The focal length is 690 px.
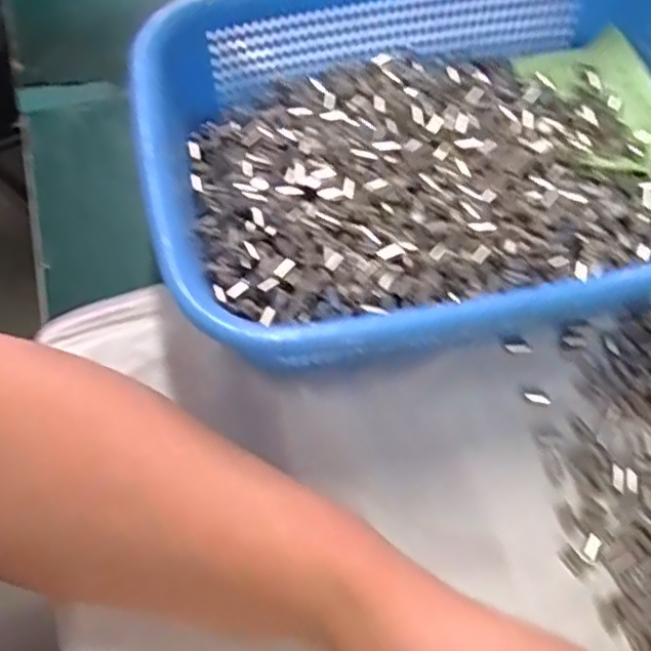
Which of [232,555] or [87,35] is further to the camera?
[87,35]

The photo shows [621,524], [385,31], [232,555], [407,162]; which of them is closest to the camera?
[232,555]

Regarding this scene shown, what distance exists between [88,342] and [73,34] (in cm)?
23.5

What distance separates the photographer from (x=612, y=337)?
1.110 ft

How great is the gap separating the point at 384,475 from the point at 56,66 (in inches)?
13.68

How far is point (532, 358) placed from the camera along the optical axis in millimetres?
333

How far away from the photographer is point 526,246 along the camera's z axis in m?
0.318

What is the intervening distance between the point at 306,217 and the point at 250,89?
4.23 inches

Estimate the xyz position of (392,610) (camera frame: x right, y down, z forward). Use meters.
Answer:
(0.021, 0.091, 0.216)

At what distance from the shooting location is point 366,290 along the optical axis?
0.305 m

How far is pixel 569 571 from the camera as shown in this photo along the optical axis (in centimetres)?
28.9

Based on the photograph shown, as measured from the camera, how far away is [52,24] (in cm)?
43.2

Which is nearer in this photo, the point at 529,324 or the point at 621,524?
the point at 621,524

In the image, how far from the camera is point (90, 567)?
0.817ft

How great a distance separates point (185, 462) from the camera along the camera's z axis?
0.820 feet

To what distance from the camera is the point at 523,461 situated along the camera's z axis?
309 mm

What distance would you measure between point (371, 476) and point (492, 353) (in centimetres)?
8.5

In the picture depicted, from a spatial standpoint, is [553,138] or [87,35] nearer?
[553,138]

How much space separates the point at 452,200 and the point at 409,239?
0.028 meters

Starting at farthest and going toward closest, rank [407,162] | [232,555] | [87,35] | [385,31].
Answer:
[87,35], [385,31], [407,162], [232,555]

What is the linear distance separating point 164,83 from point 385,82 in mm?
115

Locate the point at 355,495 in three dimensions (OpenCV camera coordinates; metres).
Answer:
(0.013, 0.075, 0.301)

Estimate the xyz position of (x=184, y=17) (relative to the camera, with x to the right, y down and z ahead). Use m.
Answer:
(-0.070, -0.150, 0.339)
